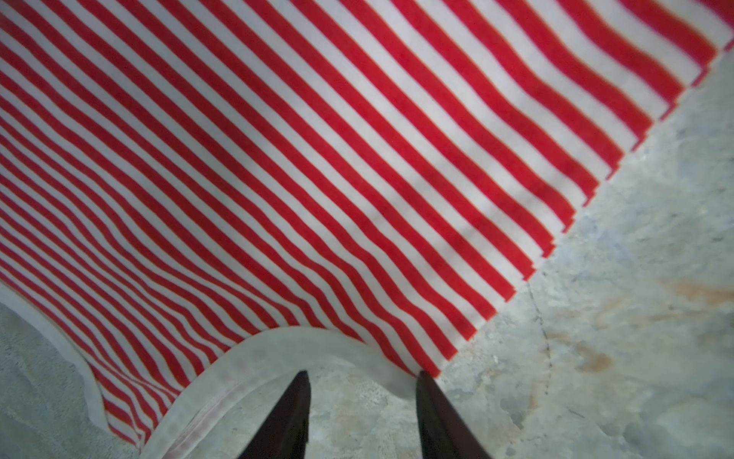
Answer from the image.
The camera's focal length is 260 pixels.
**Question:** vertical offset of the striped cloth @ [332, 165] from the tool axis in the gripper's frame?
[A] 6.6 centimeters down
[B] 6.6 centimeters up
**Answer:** B

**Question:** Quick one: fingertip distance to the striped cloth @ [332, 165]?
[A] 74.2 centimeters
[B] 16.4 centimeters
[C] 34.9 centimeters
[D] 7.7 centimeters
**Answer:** D

